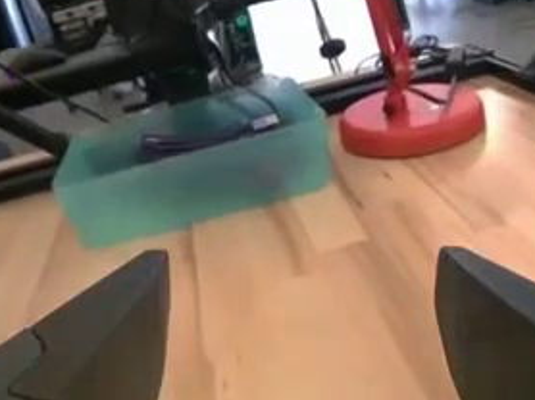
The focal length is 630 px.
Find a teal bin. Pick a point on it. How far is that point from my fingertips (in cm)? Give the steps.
Where the fingertips would meet: at (310, 275), depth ≈ 10.9 cm
Teal bin: at (131, 195), depth ≈ 55.5 cm
Forward = object depth − fingertip depth = 55.5 − 10.9 = 44.6 cm
Right of the fingertips ≈ -11.5 cm
Down from the fingertips ≈ 0.5 cm
Straight-line distance = √(forward² + right² + down²) = √(44.6² + (-11.5)² + 0.5²) = 46.1 cm
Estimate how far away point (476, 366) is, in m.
0.091
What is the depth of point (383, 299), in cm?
40.6
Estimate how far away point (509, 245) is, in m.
0.430
